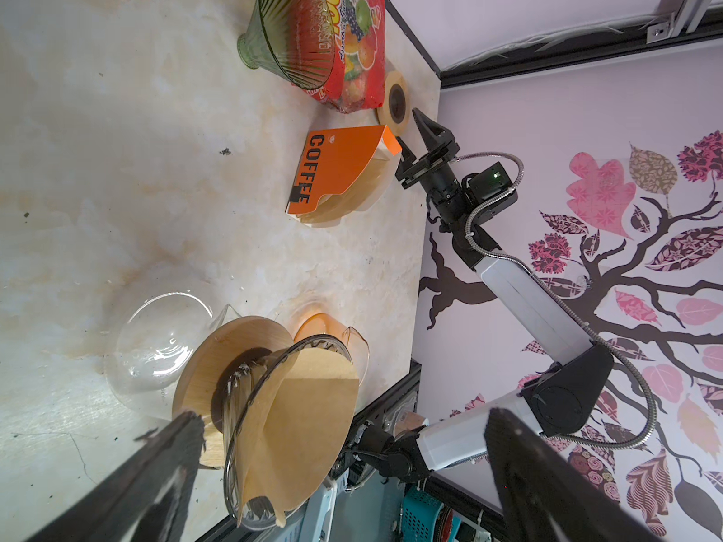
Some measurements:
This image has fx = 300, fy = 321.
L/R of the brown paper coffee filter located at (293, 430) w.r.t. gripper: Left.
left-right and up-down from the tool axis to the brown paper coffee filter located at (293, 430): 33 mm to the left, 115 mm down.
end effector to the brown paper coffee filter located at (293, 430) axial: 83 mm.
